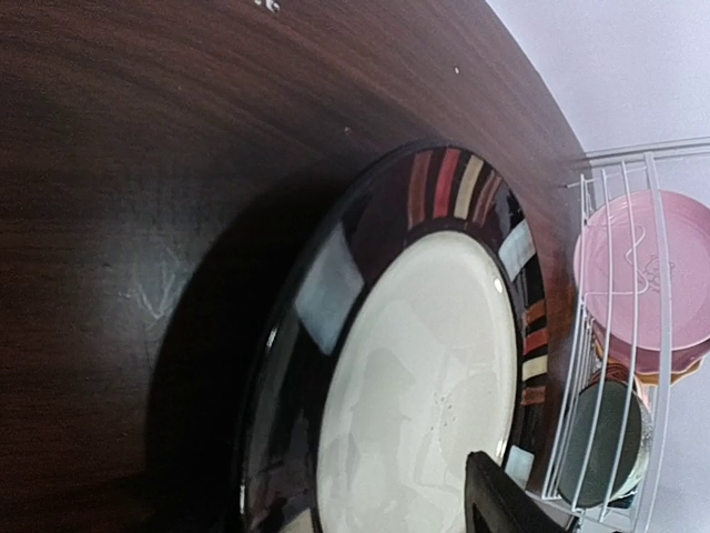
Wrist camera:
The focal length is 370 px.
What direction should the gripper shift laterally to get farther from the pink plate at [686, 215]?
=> left
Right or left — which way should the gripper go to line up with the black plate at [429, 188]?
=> right
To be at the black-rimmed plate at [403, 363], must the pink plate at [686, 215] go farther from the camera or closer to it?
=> closer
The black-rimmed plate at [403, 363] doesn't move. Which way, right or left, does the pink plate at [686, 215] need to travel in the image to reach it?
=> left
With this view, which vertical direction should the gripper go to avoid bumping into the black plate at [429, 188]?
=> down
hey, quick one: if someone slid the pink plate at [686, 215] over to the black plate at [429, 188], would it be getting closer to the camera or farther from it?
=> closer
